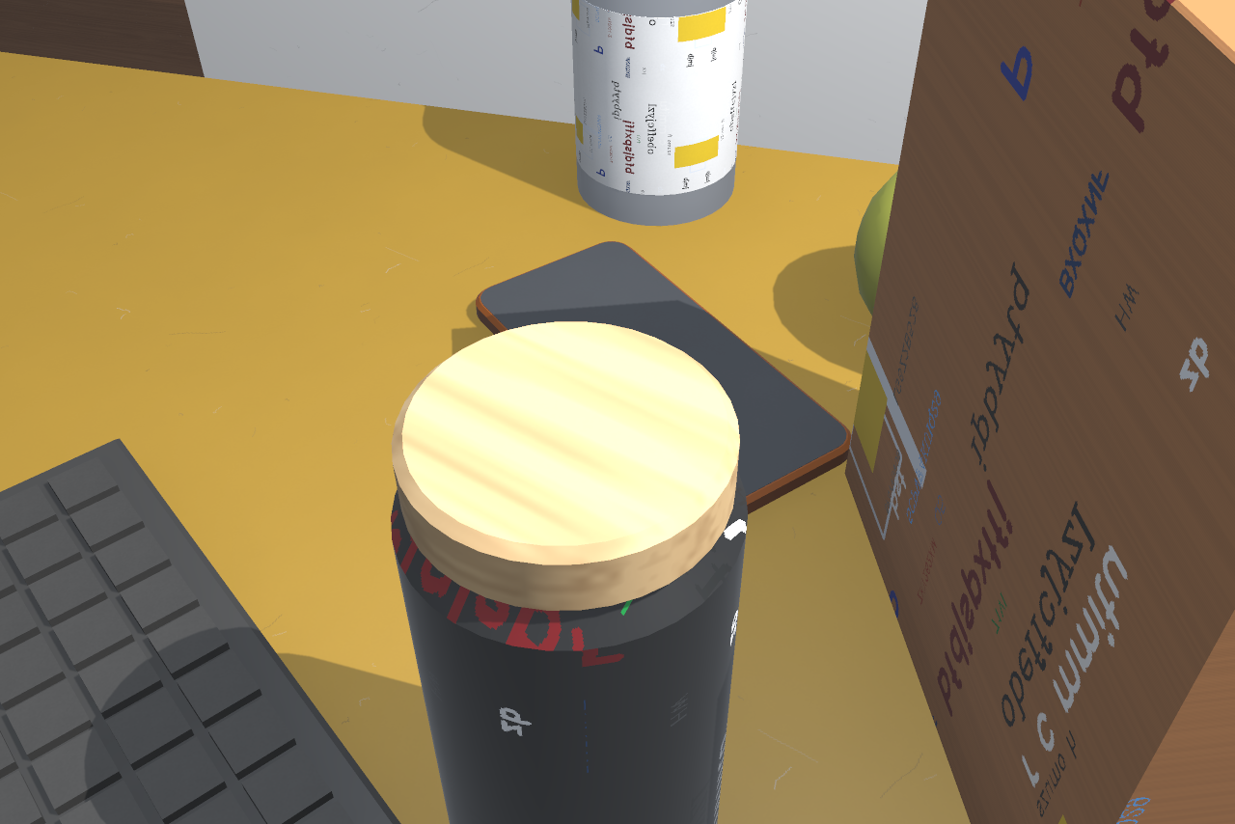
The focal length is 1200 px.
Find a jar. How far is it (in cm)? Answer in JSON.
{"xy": [572, 574], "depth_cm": 18.0}
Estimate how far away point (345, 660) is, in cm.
33.9
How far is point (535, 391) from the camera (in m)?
0.204
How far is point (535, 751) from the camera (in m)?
0.210
